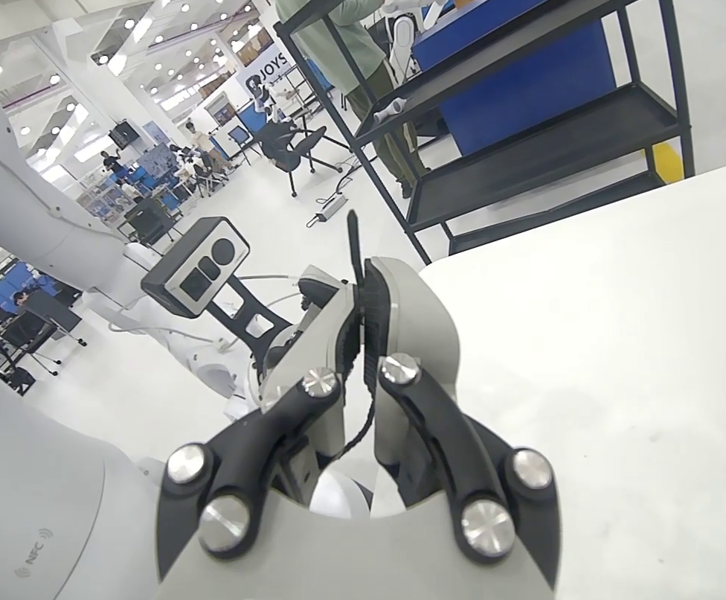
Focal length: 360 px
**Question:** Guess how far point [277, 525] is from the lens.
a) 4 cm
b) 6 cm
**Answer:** b)

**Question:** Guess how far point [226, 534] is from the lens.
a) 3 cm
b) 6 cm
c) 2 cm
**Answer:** b)

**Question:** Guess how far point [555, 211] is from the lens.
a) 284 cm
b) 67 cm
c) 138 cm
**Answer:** c)

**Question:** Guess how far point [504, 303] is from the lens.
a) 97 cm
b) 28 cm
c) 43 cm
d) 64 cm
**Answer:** c)

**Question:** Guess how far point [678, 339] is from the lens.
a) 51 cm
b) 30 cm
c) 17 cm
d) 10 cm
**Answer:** b)

